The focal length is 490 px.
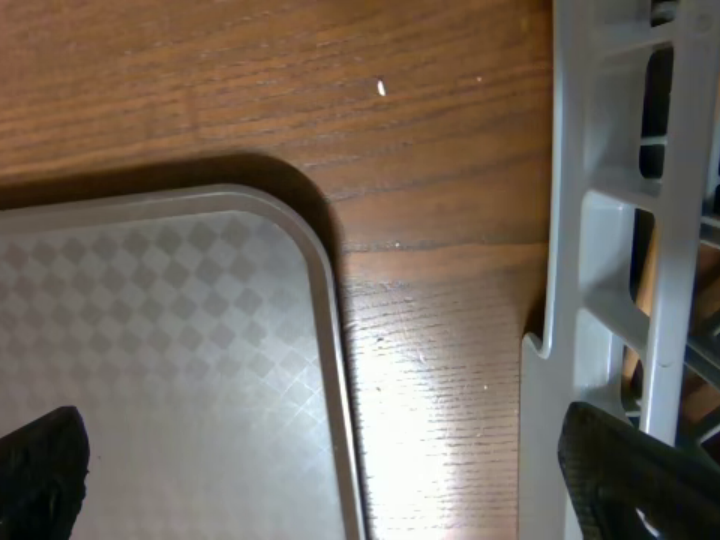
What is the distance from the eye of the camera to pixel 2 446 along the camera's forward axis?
2.73 inches

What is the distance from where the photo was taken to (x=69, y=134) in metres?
0.22

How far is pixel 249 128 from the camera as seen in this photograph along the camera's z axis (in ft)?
0.72

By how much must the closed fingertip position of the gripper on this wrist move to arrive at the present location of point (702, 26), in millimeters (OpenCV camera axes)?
(81, -86, 14)

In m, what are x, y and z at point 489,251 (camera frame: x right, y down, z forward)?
(0.059, -0.009, 0.231)

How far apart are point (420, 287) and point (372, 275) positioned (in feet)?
0.08

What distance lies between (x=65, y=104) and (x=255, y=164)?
98mm

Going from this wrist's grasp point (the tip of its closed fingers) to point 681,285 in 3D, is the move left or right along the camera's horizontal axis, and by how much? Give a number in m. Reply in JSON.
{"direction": "right", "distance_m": 0.087}

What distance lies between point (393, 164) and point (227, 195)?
7.8cm

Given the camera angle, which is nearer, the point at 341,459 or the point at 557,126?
the point at 557,126

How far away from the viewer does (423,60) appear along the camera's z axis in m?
0.21

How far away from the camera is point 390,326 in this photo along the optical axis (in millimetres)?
245

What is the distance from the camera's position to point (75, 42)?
0.21 meters

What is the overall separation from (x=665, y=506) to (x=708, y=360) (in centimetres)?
15.7

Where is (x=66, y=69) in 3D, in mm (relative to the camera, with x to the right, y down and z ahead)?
(-138, -95, 215)

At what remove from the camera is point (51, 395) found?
0.27m

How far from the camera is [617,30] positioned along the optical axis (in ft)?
0.47

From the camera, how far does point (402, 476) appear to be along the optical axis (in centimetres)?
27.2

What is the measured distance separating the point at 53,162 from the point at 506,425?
26.6 cm

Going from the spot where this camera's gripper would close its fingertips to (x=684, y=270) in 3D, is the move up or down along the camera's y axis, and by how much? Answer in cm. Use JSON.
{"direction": "up", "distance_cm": 3.4}

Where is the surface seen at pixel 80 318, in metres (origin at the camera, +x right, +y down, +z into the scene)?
(-0.153, 0.027, 0.252)

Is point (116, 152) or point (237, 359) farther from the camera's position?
point (237, 359)

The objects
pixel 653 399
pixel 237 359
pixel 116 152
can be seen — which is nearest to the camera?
pixel 653 399

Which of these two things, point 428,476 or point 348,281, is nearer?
point 348,281

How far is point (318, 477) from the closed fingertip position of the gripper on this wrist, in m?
0.20

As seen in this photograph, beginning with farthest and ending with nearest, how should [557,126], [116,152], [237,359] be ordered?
[237,359]
[116,152]
[557,126]

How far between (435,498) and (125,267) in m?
0.21
